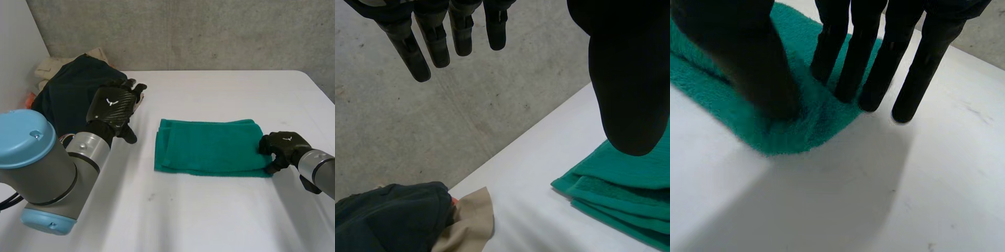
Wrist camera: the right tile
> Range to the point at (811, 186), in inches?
4.5in
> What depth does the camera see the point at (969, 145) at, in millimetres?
194mm
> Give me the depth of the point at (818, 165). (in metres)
0.125m
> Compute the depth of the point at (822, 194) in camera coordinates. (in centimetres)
11.2cm
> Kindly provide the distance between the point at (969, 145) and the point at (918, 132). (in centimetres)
5.6cm
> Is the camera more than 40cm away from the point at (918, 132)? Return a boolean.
false
